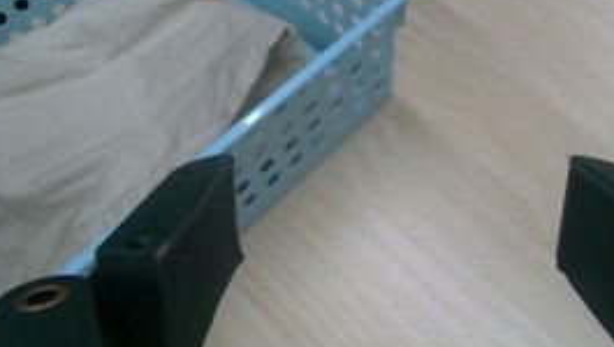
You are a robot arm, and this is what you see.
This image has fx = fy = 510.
Between pixel (x=585, y=72) and pixel (x=313, y=327), what's closest to the camera? Reply in plain English.

Going with pixel (x=313, y=327).

The cloth @ (x=59, y=142) — depth? Roughly is fine. Reply in plain English.

10 inches.

Order pixel (x=524, y=139) and pixel (x=311, y=93) by distance to the camera: which is closest? Reply in plain English.

The closer one is pixel (x=311, y=93).

Find the depth of pixel (x=286, y=193). Roughly is fine. Reply in plain English.

About 11 inches.

From this vantage point, how far off is pixel (x=121, y=96)? Roughly is fine. Reply in plain English.

I'd estimate 11 inches.

Please compute the straight-line distance between the cloth @ (x=59, y=142) and pixel (x=585, y=72). Roughly is fine. Reply in plain English.

It comes to 11 inches.

Depth estimate for pixel (x=573, y=84), please. Roughly is fine. Reply in plain English.

Roughly 11 inches from the viewpoint.

